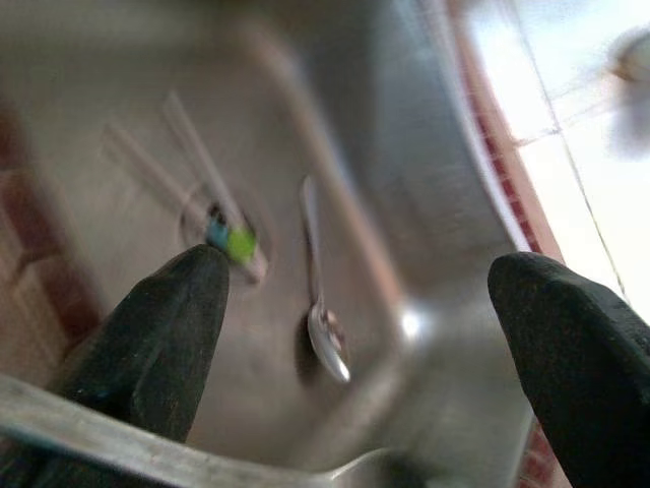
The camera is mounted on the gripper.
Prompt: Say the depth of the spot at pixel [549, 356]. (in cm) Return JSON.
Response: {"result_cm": 7.8}

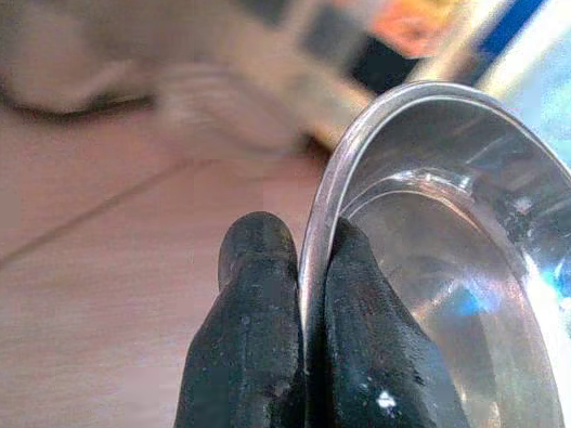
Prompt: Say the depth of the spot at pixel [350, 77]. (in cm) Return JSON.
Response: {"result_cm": 26.1}

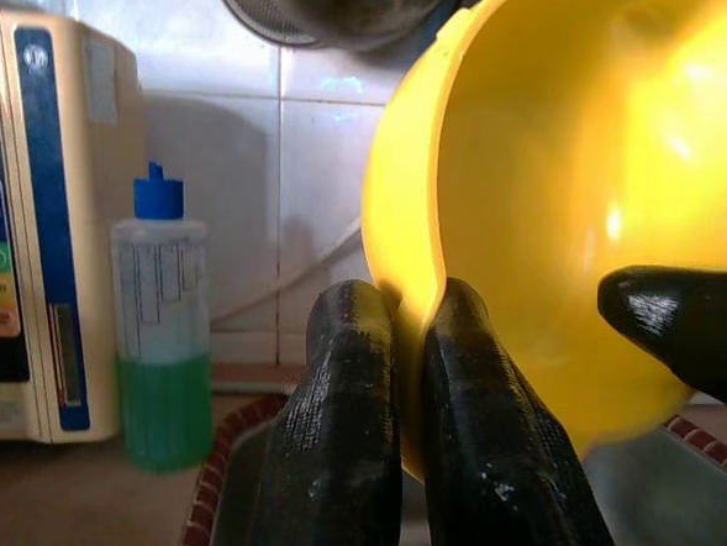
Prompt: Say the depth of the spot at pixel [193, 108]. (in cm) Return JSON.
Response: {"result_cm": 46.0}

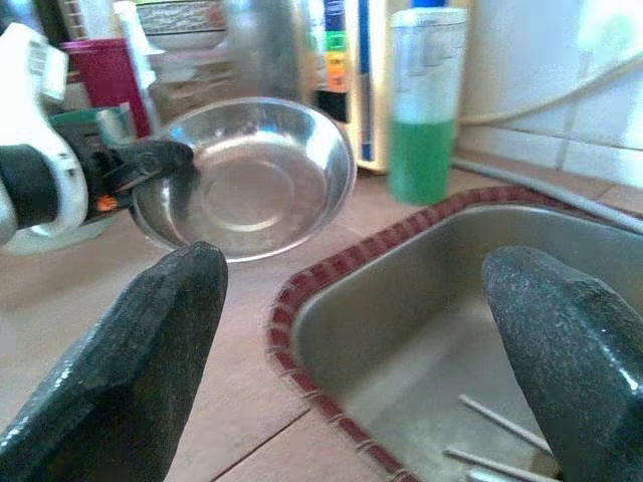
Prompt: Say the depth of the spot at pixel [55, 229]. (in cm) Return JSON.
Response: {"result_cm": 25.0}

